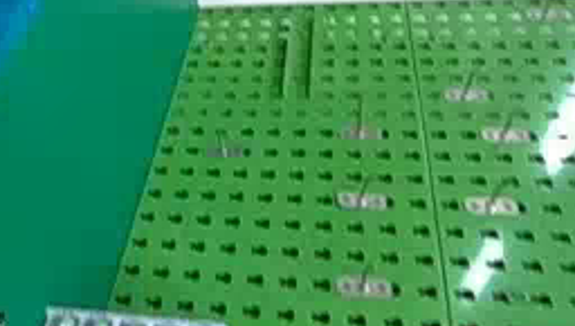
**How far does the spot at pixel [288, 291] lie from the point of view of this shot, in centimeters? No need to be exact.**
About 73 cm from the camera.

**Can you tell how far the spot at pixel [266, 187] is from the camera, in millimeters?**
846 mm or so.

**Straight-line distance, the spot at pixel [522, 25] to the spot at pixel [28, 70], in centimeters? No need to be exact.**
Best guess: 99 cm.

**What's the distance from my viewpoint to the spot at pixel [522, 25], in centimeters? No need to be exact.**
Approximately 108 cm.

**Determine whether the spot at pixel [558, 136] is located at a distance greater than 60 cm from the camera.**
yes

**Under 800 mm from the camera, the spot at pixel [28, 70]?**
yes

